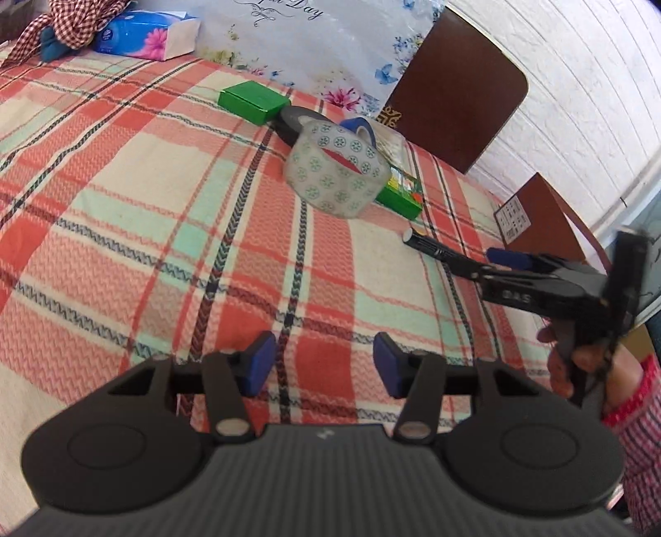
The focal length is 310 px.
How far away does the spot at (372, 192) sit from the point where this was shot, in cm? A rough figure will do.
25 centimetres.
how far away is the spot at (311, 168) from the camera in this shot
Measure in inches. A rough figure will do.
9 inches.
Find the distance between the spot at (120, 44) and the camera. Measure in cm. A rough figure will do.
27 centimetres.
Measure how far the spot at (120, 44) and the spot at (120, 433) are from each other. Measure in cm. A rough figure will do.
48 centimetres.
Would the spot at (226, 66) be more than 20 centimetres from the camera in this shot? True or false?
True.
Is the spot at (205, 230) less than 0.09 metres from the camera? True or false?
False.
